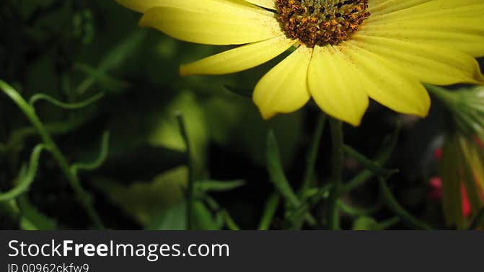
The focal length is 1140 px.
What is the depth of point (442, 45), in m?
0.170
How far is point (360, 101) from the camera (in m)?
0.163
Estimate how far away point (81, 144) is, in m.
0.258
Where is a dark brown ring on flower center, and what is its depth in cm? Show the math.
Pixel: (321, 6)
Edges: (275, 6), (367, 4)
Span in the image = sqrt((367 - 275)**2 + (6 - 4)**2) = 92 px
True span ~ 1.6 cm
Depth = focal length * true span / span in the image = 1140 * 1.6 / 92 = 19.8 cm
